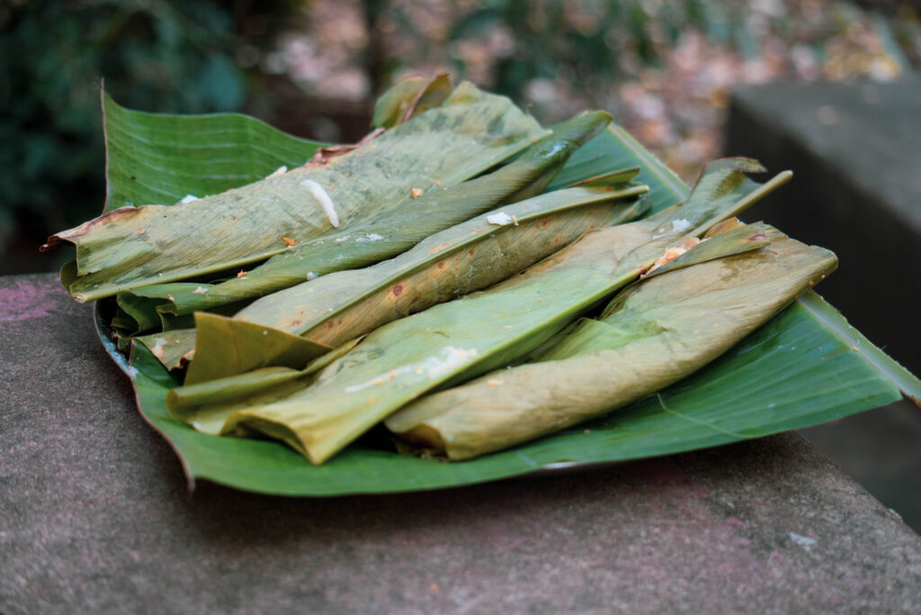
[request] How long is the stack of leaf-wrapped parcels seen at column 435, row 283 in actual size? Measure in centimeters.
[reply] 27.4 centimeters
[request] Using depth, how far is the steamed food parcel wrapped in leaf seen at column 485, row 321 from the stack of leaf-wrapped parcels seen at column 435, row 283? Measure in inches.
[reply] 1.2 inches
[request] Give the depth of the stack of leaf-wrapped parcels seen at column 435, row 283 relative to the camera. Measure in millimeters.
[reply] 439 millimeters
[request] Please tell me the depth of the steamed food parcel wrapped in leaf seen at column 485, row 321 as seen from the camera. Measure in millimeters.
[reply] 418 millimeters
